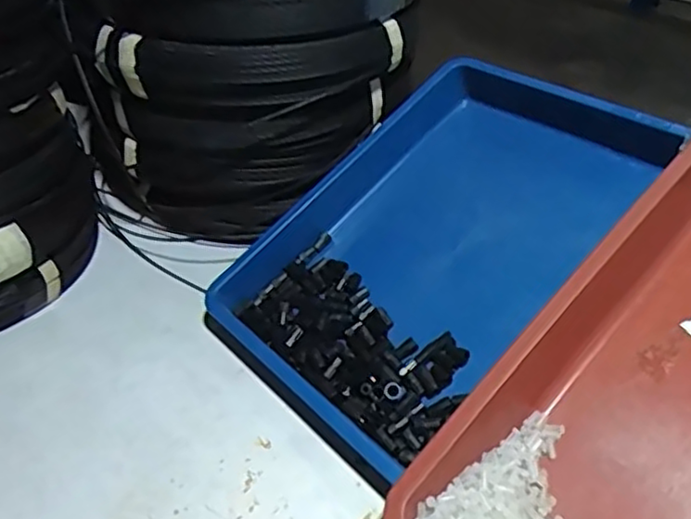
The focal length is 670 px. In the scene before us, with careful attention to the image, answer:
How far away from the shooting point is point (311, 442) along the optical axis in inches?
17.50

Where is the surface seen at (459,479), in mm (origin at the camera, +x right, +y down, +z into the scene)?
(64, 123, 381)

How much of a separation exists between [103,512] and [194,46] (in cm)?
32.2

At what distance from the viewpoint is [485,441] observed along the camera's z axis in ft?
1.298

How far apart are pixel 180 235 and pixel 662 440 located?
1.408 ft

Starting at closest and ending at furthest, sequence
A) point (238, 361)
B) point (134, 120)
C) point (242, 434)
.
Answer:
point (242, 434), point (238, 361), point (134, 120)

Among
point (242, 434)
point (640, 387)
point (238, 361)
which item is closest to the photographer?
point (640, 387)

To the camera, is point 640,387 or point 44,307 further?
point 44,307

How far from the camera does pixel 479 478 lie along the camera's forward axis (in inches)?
15.10

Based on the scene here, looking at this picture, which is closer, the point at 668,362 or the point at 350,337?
the point at 668,362

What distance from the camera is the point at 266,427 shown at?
45.5cm

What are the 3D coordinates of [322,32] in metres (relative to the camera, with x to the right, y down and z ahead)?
(-0.018, -0.177, 0.510)

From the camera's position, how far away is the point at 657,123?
471 mm

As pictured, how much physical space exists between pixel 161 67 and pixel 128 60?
29 millimetres

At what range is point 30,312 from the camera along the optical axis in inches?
21.00

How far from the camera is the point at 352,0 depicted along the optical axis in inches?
19.79

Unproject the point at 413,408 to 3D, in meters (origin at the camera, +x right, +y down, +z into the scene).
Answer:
(0.044, 0.097, 0.442)

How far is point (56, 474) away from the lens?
42.2 cm

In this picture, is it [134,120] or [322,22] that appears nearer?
[322,22]

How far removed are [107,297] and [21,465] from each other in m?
0.180

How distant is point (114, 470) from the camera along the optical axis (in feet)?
1.390

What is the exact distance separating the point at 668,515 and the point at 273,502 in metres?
0.222

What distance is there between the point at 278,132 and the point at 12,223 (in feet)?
0.684
